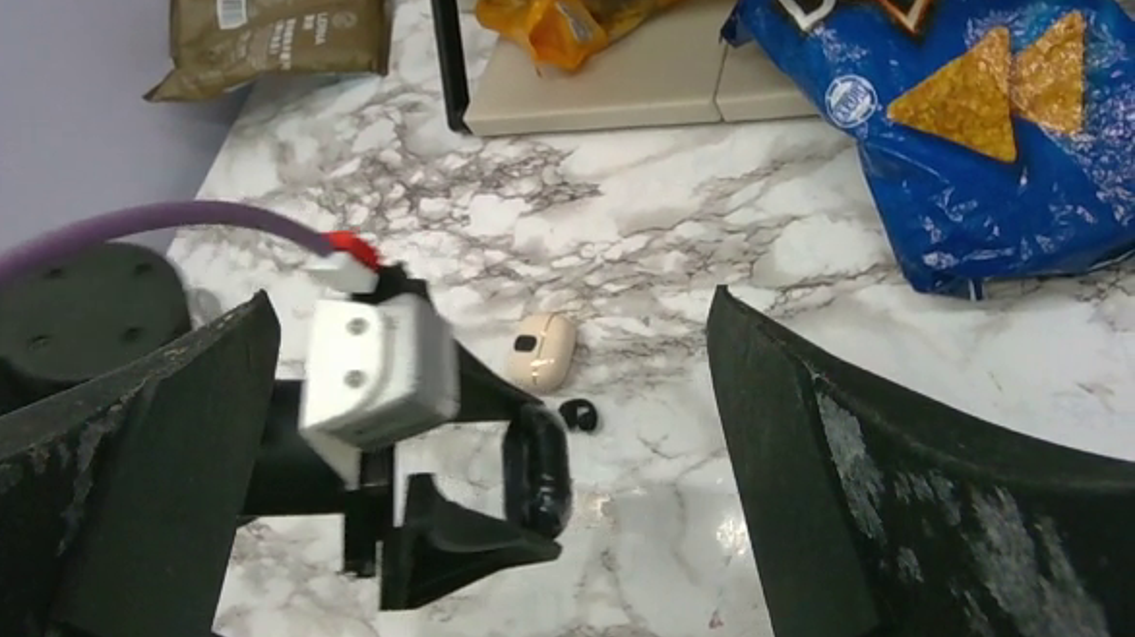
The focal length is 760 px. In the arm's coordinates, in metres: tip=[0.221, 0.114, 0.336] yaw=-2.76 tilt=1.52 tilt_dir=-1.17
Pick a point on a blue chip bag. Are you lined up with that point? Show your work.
Blue chip bag: pixel (969, 55)
Spot straight below the gripper: (831, 598)
Gap right in the picture ≈ 0.150 m
Gap up in the picture ≈ 0.243 m
Picture right, in the arm's axes = (cos(yaw), sin(yaw)) = (cos(-2.76), sin(-2.76)) = (-0.928, -0.372)
Picture up, in the arm's axes = (-sin(yaw), cos(yaw)) = (0.372, -0.928)
Move = gap right · picture right + gap up · picture up = 0.150 · (-0.928, -0.372) + 0.243 · (0.372, -0.928) = (-0.049, -0.281) m
Target = tip + move = (0.221, 0.114) + (-0.049, -0.281) = (0.172, -0.167) m
Length of the move = √((-0.049)² + (-0.281)²) = 0.285 m
Lined up (within 0.02 m)? 0.285 ≥ 0.02, so no
